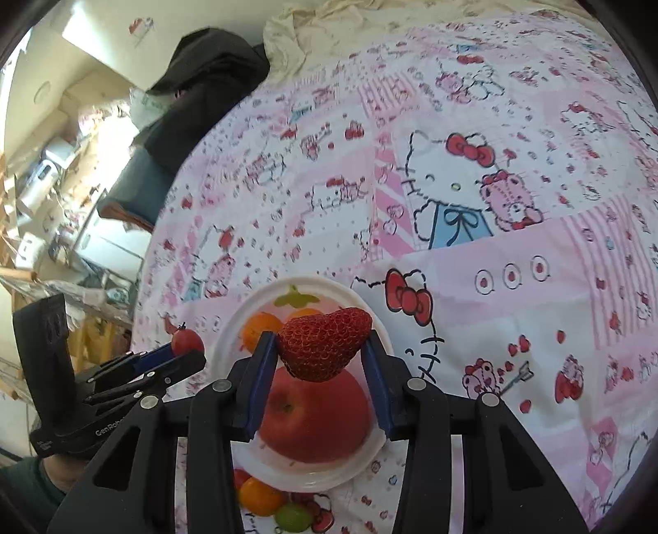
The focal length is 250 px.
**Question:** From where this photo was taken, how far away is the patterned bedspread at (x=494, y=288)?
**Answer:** 5.6 in

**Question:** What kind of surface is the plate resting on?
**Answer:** It is resting on a pink and white cloth printed with cartoon characters and hearts.

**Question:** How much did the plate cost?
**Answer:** Can't tell from the photo.

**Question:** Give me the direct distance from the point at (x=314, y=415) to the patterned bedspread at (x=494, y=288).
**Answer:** 5.7 in

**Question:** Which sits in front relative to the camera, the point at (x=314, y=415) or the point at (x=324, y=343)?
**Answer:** the point at (x=324, y=343)

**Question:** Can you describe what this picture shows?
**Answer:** A black gripper holds a strawberry above a white plate with a large red fruit and small orange ones, on a cartoon-printed cloth, with a cluttered room and a second gripper off to the left.

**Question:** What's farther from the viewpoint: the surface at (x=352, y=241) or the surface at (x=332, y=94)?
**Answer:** the surface at (x=332, y=94)

